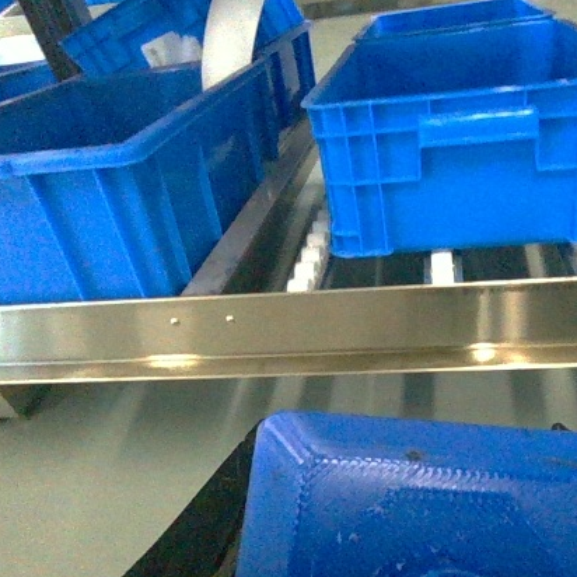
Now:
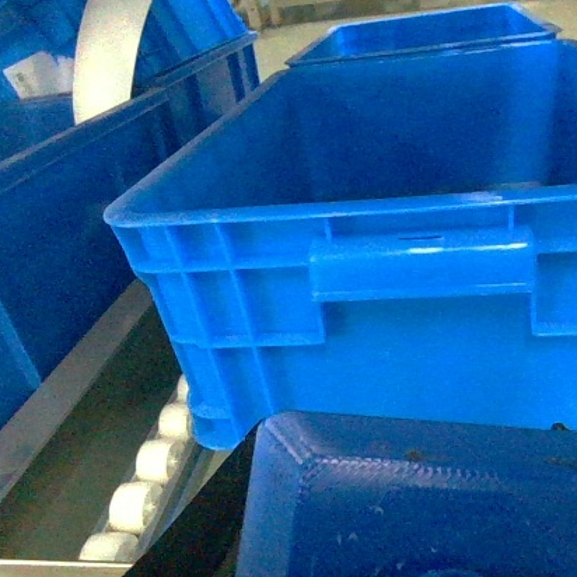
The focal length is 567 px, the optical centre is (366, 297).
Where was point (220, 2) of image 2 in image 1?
out of view
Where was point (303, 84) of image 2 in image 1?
[369, 53]
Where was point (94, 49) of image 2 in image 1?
[222, 27]
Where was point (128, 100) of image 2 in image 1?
[250, 63]
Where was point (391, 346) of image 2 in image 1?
[458, 180]
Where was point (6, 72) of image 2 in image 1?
[143, 47]
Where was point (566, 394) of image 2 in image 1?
[555, 210]
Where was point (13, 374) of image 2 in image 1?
[209, 226]
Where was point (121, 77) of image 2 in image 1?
[243, 47]
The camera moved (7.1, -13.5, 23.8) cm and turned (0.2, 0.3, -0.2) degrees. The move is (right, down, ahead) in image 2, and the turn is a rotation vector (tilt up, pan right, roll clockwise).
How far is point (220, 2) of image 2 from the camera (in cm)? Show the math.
Same point in image 1: out of view, so can't triangulate
Depth ≈ 93.0 cm
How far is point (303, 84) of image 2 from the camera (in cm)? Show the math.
Same point in image 1: (369, 53)
Lens distortion: small
With the camera's turn undone = (369, 53) rotated by (-0.2, -0.3, 0.2) degrees = (367, 55)
Parallax in x = 367 - 303 = 64 px
Pixels from centre = 367 - 366 = 1 px
Depth = (focal length × move right - pixels from centre × move ahead) / parallax = (567 × 7.1 - 1 × 23.8) / 64 = (4025.7 - 23.8) / 64 = 4001.9 / 64 = 62.5 cm
